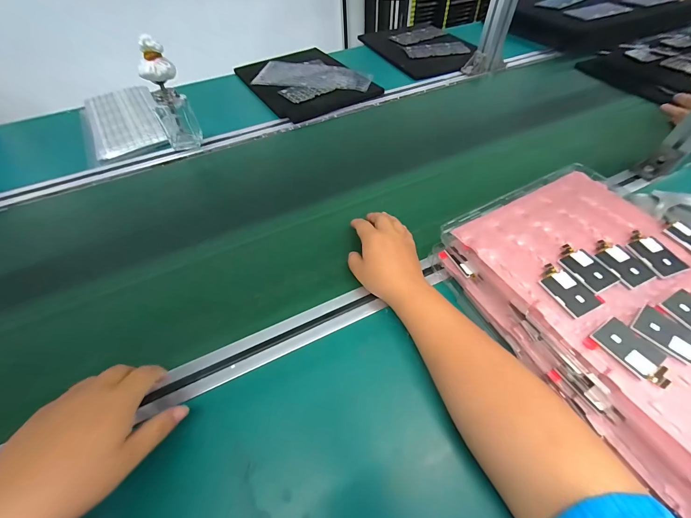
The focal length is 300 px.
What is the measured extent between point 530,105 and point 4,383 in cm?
103.2

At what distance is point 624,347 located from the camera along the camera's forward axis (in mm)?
263

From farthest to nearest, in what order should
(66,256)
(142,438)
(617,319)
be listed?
(66,256), (617,319), (142,438)

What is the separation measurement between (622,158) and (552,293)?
40.6cm

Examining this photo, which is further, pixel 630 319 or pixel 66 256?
pixel 66 256

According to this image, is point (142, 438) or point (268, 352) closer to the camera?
point (142, 438)

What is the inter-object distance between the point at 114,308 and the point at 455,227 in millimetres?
497

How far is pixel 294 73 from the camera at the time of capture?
74.8cm

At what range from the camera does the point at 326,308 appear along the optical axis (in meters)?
0.363

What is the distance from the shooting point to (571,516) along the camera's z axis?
19.5 centimetres

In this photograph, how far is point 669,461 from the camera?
9.17 inches

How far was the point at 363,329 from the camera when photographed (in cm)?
34.8

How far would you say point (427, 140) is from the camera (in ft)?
2.163

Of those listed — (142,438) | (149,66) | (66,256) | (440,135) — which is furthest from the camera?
(440,135)

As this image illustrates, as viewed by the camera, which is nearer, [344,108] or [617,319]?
[617,319]

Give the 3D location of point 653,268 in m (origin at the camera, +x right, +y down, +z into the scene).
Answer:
(0.323, 0.010, 0.311)

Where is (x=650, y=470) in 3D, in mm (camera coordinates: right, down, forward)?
(247, 171, 240)

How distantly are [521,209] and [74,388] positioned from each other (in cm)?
49.4

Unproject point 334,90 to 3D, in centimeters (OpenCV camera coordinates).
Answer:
(-2.5, -38.9, 68.5)

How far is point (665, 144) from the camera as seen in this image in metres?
0.475

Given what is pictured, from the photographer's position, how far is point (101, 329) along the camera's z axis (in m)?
0.437

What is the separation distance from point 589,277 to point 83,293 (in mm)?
624

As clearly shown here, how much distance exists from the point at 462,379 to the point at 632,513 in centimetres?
12.0
